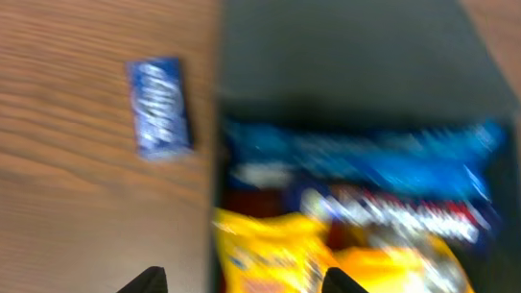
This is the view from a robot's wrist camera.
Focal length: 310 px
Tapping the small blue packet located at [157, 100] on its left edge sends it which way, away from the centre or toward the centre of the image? toward the centre
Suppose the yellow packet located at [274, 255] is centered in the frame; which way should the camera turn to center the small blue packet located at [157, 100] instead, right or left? left
